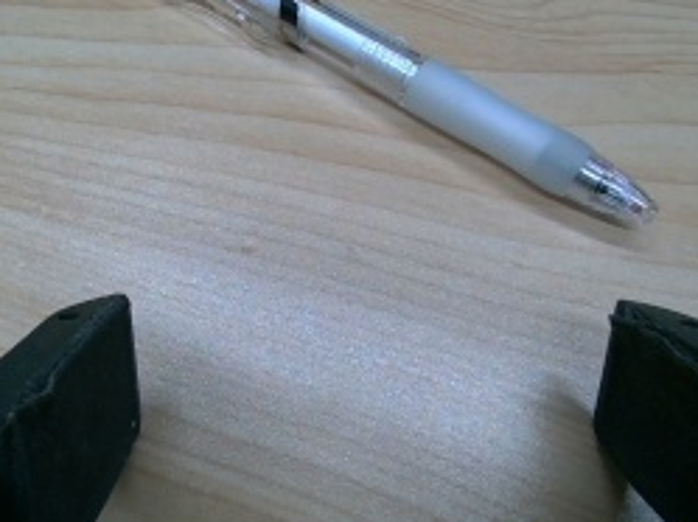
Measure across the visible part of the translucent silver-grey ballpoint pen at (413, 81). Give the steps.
Physical span ≈ 1.1 cm
Edge pixels: (401, 105), (427, 56)
Span in the image = √((427 − 401)² + (105 − 56)²) = 55 px
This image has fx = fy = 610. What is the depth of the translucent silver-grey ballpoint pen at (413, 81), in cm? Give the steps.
Depth = focal length × physical span ÷ span in the image = 610 × 1.1 ÷ 55 = 12.2 cm
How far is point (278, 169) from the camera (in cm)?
12.8
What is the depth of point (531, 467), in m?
0.100
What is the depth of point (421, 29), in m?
0.148
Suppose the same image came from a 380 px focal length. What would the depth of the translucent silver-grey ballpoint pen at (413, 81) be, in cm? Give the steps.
Depth = focal length × physical span ÷ span in the image = 380 × 1.1 ÷ 55 = 7.6 cm
